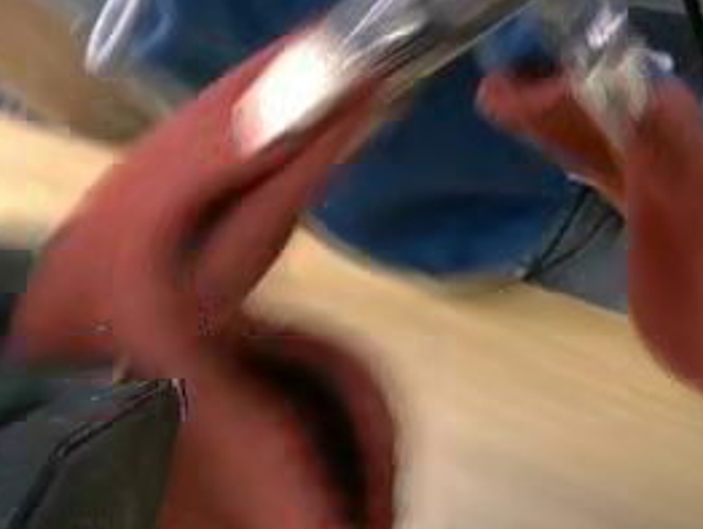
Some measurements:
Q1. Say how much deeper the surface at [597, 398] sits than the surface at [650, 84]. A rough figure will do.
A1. ~19 cm

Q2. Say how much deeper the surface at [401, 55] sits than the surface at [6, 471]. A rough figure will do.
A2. ~6 cm

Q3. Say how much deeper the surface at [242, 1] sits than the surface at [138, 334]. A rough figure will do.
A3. ~16 cm

